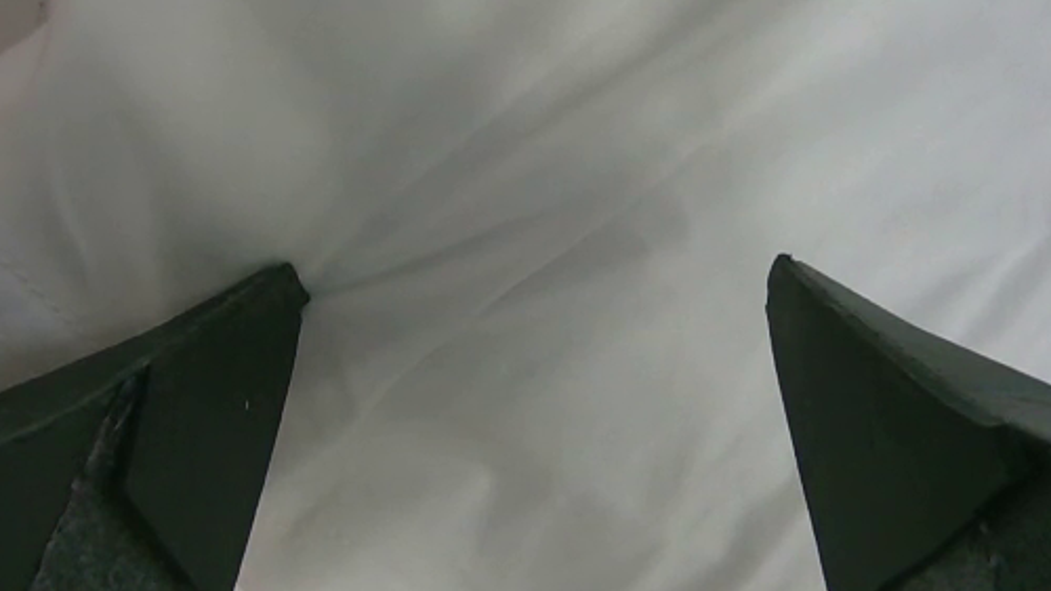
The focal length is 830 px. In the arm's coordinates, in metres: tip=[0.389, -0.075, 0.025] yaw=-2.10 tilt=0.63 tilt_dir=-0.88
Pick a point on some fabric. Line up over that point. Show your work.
Fabric: pixel (518, 5)
Where the gripper would land: (511, 255)
Gap right in the image ≈ 0.001 m
Gap up in the image ≈ 0.049 m
Image right, in the arm's axes = (cos(yaw), sin(yaw)) = (cos(-2.10), sin(-2.10)) = (-0.505, -0.863)
Image up, in the arm's axes = (-sin(yaw), cos(yaw)) = (0.863, -0.505)
Move = gap right × image right + gap up × image up = 0.001 × (-0.505, -0.863) + 0.049 × (0.863, -0.505) = (0.042, -0.026) m
Target = tip + move = (0.389, -0.075) + (0.042, -0.026) = (0.431, -0.101) m
Distance to move = √(0.042² + (-0.026)²) = 0.049 m
Already lined up (within 0.02 m)? 0.049 ≥ 0.02, so no
